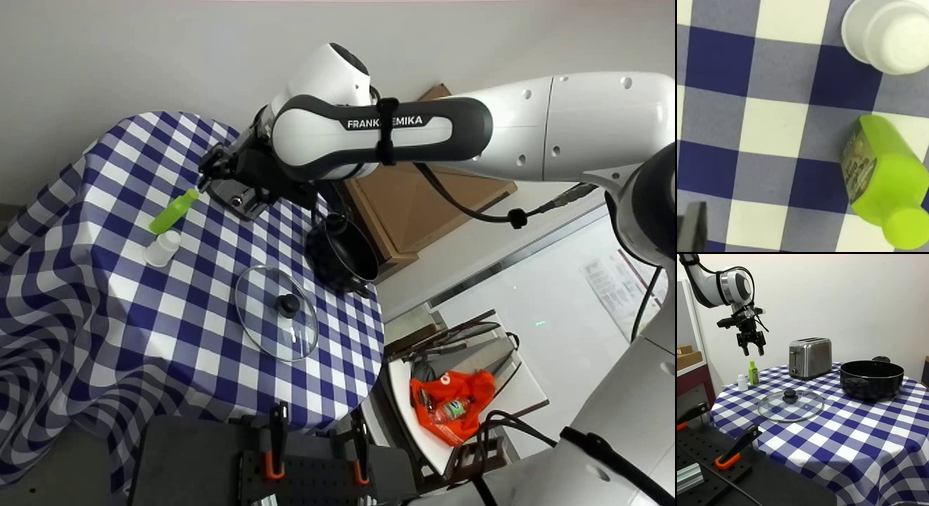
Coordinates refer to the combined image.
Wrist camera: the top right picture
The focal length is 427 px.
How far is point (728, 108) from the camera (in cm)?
30.8
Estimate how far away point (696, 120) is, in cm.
31.3
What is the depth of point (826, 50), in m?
0.286
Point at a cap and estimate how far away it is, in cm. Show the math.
Position in the image: (909, 227)
Endpoints: (906, 206), (908, 250)
Size in the image = sqrt((908 - 906)^2 + (250 - 206)^2) = 44 px
Real size ≈ 2.1 cm
Distance from the camera = focal length * real size / size in the image = 427 * 2.1 / 44 = 20.4 cm
